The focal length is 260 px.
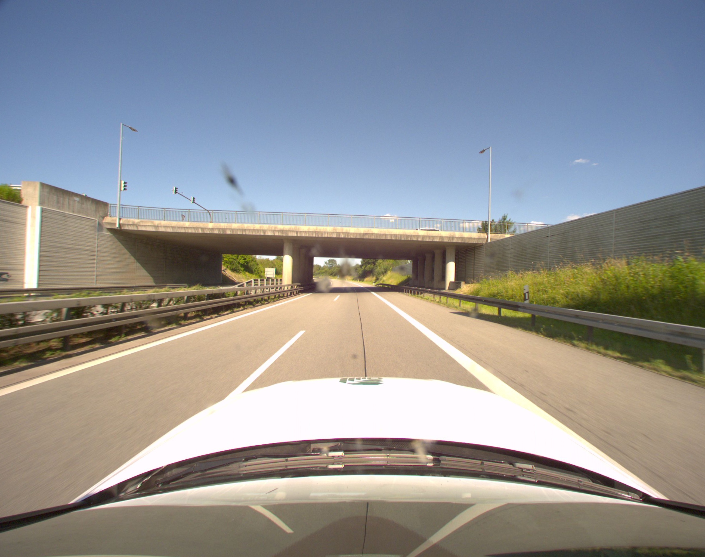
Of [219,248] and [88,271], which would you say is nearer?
[88,271]

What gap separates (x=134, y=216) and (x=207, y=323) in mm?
20609

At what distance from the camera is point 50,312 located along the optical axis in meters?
6.13

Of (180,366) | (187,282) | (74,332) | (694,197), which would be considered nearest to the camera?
(180,366)

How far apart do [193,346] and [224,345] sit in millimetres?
709

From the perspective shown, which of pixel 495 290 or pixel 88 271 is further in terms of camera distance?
pixel 88 271

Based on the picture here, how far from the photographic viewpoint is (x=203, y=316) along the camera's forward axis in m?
10.9

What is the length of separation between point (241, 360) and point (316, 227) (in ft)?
64.9

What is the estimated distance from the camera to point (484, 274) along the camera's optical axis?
24.4 meters

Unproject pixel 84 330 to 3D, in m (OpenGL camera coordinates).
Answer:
(-5.93, -1.13, -5.73)

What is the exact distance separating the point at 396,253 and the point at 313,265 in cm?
1376

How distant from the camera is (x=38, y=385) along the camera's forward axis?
4.03m

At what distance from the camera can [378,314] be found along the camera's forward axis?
11272mm

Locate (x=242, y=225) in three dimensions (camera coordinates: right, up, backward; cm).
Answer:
(-1039, 458, -2385)

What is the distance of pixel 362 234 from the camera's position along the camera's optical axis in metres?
24.0

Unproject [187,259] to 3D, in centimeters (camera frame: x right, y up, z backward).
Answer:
(-2216, 221, -3444)

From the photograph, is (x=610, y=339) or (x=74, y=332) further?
(x=610, y=339)

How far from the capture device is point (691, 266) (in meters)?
8.27

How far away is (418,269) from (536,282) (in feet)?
87.9

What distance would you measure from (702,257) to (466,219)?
1621 cm

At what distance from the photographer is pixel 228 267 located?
177 feet

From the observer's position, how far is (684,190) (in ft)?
32.2

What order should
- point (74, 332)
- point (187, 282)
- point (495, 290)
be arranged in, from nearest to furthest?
point (74, 332) → point (495, 290) → point (187, 282)
